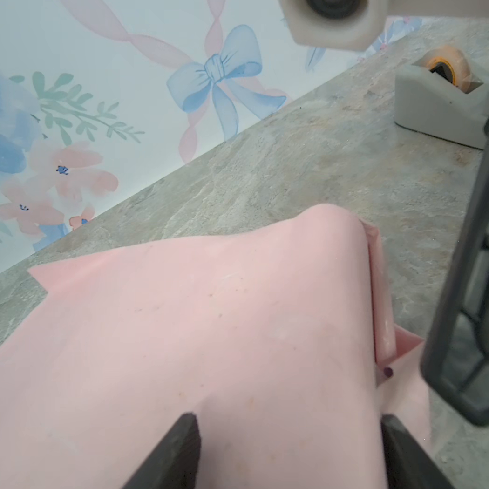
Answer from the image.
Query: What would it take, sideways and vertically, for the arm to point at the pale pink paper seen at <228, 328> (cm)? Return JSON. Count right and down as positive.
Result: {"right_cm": -2.3, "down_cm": -0.8}
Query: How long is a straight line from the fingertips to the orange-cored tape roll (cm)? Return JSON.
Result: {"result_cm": 31.5}
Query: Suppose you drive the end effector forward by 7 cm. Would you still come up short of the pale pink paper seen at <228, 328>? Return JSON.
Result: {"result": false}
